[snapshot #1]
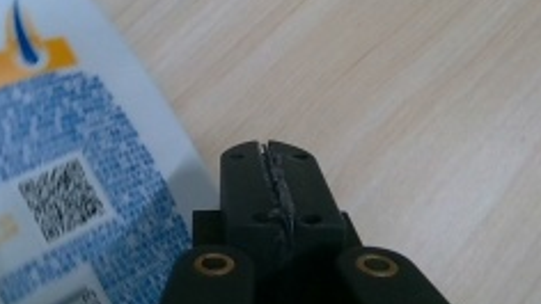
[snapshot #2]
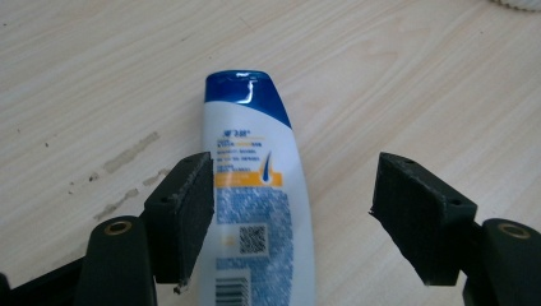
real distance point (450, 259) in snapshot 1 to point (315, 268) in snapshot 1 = 8.2cm
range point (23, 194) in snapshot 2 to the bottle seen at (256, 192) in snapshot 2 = 14.7cm
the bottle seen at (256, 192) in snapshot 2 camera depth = 14.0cm
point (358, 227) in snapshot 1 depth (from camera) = 14.3cm
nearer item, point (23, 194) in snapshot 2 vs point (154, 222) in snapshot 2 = point (154, 222) in snapshot 2
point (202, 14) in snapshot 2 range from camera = 21.9cm
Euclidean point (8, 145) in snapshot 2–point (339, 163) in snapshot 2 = 21.6cm
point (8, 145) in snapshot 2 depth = 17.7cm
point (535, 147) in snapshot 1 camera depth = 16.3cm
